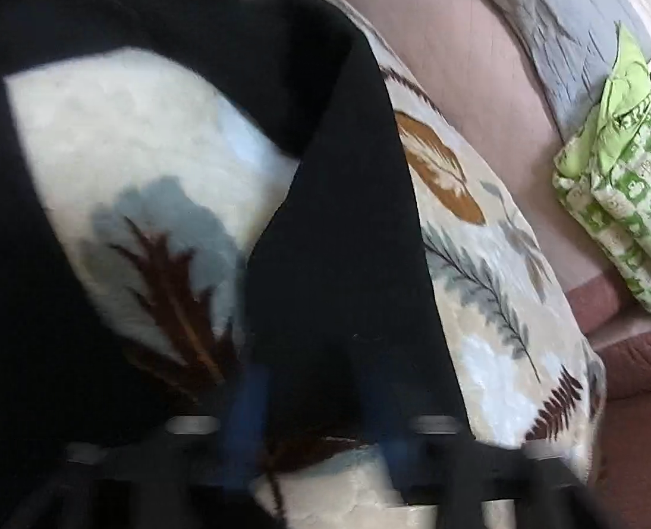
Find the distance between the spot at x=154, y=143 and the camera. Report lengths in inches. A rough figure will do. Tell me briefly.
5 inches, roughly.
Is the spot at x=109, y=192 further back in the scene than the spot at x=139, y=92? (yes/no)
no
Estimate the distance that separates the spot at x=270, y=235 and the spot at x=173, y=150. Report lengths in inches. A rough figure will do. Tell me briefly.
Roughly 2 inches in a straight line.
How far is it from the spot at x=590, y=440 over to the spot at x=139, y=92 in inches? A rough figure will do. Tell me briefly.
It's about 23 inches.
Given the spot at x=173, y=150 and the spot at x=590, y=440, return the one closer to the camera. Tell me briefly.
The spot at x=173, y=150, I think.
